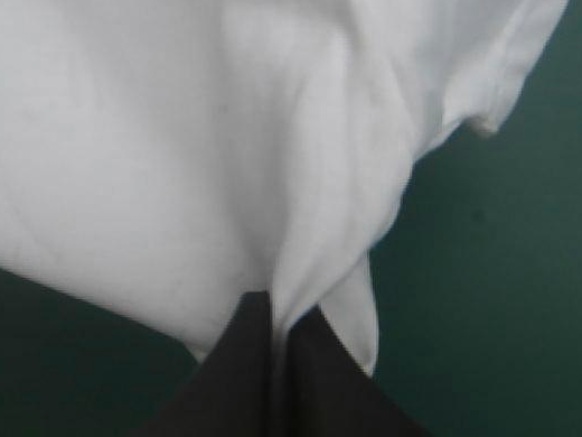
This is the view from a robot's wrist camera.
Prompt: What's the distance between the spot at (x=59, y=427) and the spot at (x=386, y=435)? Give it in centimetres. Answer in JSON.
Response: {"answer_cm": 22.1}

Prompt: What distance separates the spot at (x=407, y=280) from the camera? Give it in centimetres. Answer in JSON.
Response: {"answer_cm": 21.4}

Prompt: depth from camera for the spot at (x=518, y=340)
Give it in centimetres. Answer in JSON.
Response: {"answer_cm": 21.6}

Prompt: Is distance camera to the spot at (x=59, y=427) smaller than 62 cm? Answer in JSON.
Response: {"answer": true}

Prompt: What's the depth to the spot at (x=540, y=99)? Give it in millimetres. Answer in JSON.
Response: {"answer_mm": 192}

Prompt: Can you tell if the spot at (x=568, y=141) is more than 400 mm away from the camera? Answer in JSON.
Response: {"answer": false}

